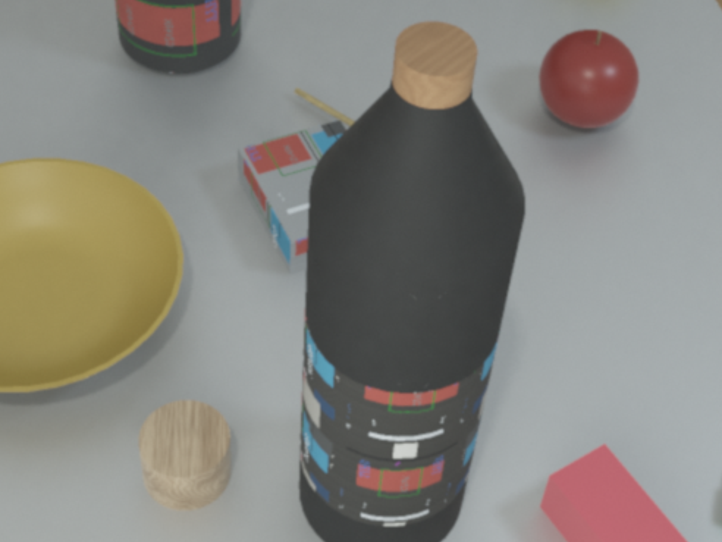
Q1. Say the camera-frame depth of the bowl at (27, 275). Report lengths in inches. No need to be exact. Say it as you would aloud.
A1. Thirty-one inches.

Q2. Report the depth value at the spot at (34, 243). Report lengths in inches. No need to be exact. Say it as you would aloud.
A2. Thirty-two inches.

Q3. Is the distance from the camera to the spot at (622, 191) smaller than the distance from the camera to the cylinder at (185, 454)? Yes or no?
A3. No.

